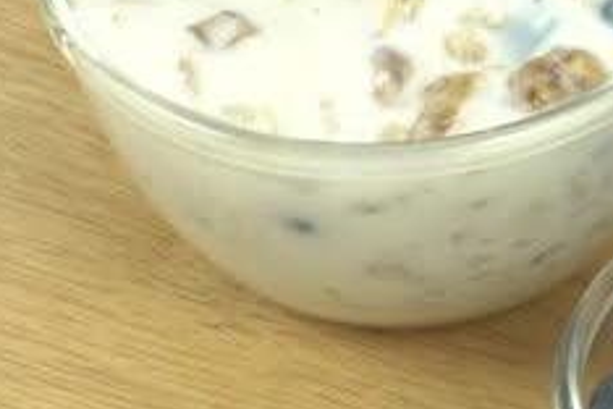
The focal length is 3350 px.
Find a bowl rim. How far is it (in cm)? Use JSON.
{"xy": [467, 142], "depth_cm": 55.8}
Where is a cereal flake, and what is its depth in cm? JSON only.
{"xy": [556, 77], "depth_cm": 57.4}
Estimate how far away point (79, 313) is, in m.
0.62
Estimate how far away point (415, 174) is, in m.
0.56
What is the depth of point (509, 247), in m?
0.59
